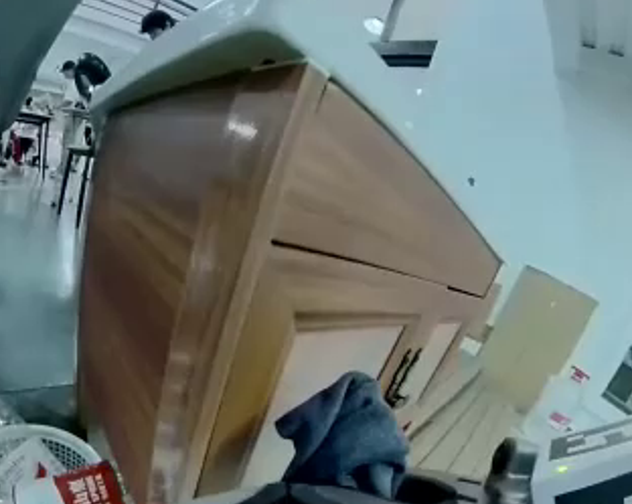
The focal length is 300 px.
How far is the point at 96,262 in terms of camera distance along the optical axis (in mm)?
300

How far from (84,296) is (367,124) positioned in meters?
0.403

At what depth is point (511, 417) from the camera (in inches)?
62.80

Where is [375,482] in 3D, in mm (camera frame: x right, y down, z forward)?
(35, 118, 129)

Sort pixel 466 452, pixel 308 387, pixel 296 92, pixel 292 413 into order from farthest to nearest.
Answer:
pixel 466 452, pixel 308 387, pixel 292 413, pixel 296 92

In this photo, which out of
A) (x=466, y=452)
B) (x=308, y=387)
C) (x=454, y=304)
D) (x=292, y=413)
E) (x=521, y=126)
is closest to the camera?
(x=292, y=413)

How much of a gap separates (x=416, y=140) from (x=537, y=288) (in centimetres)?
255.1

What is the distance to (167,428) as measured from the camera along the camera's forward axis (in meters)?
0.157

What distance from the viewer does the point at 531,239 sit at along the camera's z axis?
2.279 metres

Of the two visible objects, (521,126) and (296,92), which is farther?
(521,126)

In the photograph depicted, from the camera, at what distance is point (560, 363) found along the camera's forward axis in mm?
1890

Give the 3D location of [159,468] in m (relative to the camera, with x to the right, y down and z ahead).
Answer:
(-0.113, 0.151, 0.163)

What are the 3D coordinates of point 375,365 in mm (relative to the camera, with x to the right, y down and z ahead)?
(65, 116, 301)

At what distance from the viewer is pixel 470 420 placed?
4.281 ft

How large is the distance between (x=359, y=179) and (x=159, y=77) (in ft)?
0.476

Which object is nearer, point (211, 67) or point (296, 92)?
point (296, 92)

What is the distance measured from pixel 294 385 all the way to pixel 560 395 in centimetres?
218.4

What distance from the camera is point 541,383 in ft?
6.294

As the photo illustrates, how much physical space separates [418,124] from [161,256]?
173 millimetres

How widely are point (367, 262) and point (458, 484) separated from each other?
14.5 cm

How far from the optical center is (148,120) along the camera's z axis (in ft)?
0.736

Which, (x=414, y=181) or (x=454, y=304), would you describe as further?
(x=454, y=304)

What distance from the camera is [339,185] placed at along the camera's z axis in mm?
152
